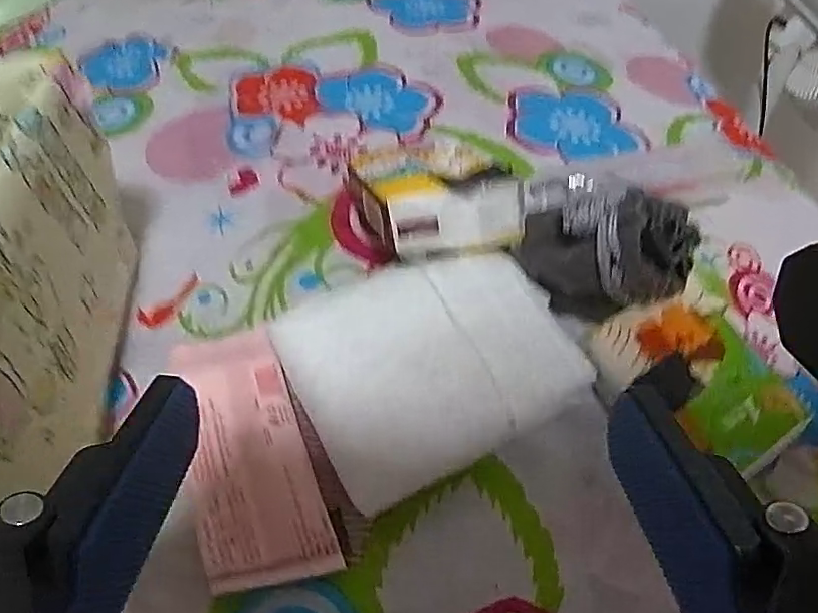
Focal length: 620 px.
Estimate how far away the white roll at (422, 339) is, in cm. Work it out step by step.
Physical size ≈ 6.9 cm
Edge pixels: (386, 269), (483, 456)
Size in pixels = √((483 - 386)² + (456 - 269)²) = 211 px
Depth = focal length × physical size / size in pixels = 620 × 6.9 / 211 = 20.3 cm
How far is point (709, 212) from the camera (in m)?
0.279
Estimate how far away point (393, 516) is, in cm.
17.1
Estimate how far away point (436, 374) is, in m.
0.185
